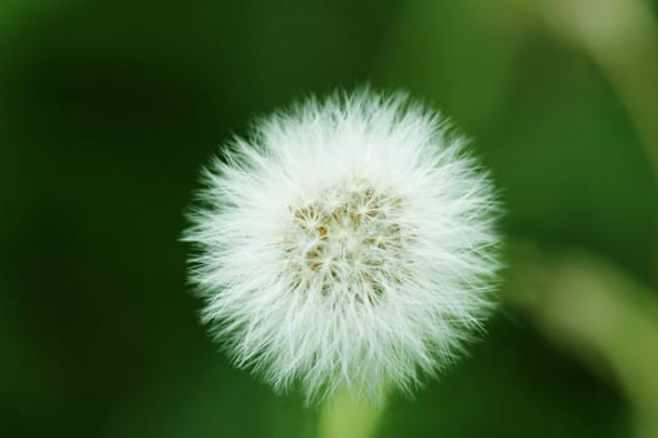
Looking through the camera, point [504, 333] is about 7.5 inches away.
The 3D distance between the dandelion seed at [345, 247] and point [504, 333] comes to 2.2 inches.
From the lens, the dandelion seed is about 5.7 inches away.
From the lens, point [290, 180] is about 5.9 inches away.
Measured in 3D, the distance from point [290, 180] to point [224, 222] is 0.4 inches.
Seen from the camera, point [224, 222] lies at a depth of 5.9 inches.
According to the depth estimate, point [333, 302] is 5.7 inches from the camera.
